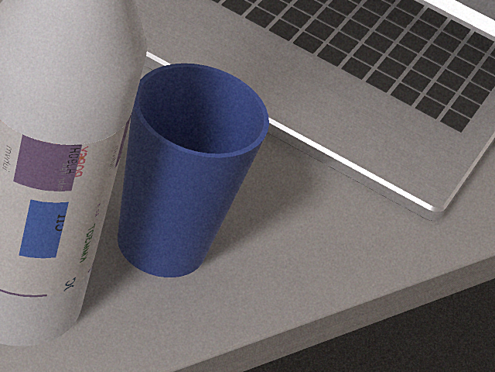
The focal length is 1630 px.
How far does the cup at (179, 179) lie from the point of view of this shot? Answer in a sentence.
The depth of the cup at (179, 179) is 88.0 centimetres.
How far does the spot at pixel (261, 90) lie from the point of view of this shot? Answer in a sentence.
The depth of the spot at pixel (261, 90) is 107.0 centimetres.
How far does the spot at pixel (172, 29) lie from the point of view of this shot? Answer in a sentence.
The depth of the spot at pixel (172, 29) is 109.3 centimetres.
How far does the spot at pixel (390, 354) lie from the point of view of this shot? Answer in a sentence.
The depth of the spot at pixel (390, 354) is 214.9 centimetres.
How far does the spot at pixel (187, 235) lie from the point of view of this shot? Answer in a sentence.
The depth of the spot at pixel (187, 235) is 91.7 centimetres.
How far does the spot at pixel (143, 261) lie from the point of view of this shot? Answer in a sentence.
The depth of the spot at pixel (143, 261) is 93.8 centimetres.
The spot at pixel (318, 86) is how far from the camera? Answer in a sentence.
The distance from the camera to the spot at pixel (318, 86) comes out to 108.7 centimetres.
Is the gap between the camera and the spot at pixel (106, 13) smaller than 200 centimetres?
Yes.
